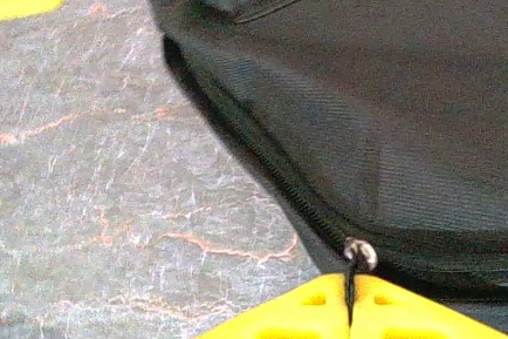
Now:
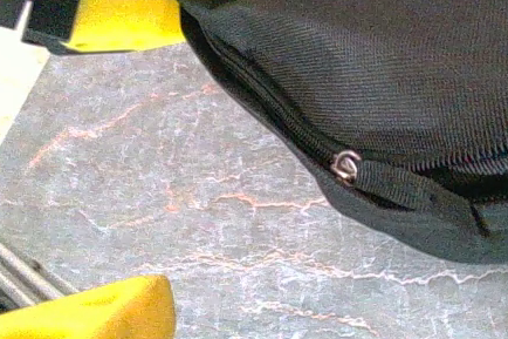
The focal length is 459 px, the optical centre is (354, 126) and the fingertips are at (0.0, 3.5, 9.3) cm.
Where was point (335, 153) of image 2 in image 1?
[347, 235]
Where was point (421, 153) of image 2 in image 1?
[448, 257]
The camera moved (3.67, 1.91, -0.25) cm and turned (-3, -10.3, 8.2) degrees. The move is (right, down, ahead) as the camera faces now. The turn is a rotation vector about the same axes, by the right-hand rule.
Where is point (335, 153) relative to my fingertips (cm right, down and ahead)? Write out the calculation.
In image 1: (347, 235)
Lens distortion: small
With the camera's turn undone = (347, 235) rotated by (3, 10.3, -8.2) degrees = (444, 205)
Parallax in x = 444 - 335 = 109 px
Pixels from centre = 444 - 354 = 90 px
Depth = (focal length * move right - pixels from centre * move ahead) / parallax = (459 * 3.67 - 90 * (-0.25)) / 109 = (1684.53 - (-22.5)) / 109 = 1707.03 / 109 = 15.7 cm
Right of the camera = (x - centre x) * depth / focal length = (335 - 354) * 15.7 / 459 = -0.6 cm
Down from the camera = (y - centre y) * depth / focal length = (153 - 126) * 15.7 / 459 = 0.9 cm
Offset = (right, down, depth) - fingertips = (-0.6, 0.9, 15.7) - (0.0, 3.5, 9.3) = (-0.6, -2.6, 6.4) cm
Would the fingertips close on that exact spot? no
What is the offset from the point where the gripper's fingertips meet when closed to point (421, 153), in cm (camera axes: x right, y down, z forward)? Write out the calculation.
In image 1: (448, 257)
Lens distortion: small
With the camera's turn undone = (448, 257) rotated by (3, 10.3, -8.2) degrees = (553, 217)
Parallax in x = 553 - 421 = 132 px
Pixels from centre = 553 - 354 = 199 px
Depth = (focal length * move right - pixels from centre * move ahead) / parallax = (459 * 3.67 - 199 * (-0.25)) / 132 = (1684.53 - (-49.75)) / 132 = 1734.28 / 132 = 13.1 cm
Right of the camera = (x - centre x) * depth / focal length = (421 - 354) * 13.1 / 459 = 1.9 cm
Down from the camera = (y - centre y) * depth / focal length = (153 - 126) * 13.1 / 459 = 0.8 cm
Offset = (right, down, depth) - fingertips = (1.9, 0.8, 13.1) - (0.0, 3.5, 9.3) = (1.9, -2.7, 3.8) cm
Would the fingertips close on that exact spot? no
